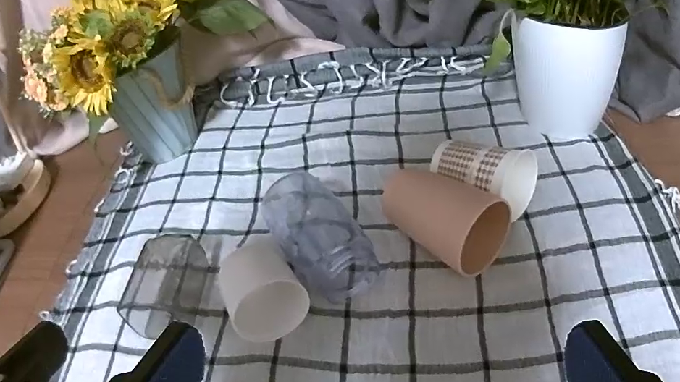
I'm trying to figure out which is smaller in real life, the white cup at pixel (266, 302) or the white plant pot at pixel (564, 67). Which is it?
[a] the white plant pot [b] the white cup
b
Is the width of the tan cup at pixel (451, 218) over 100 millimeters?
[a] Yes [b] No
b
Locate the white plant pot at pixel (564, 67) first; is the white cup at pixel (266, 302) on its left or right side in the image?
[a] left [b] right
a
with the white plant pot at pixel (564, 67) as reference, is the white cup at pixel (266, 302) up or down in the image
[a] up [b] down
b
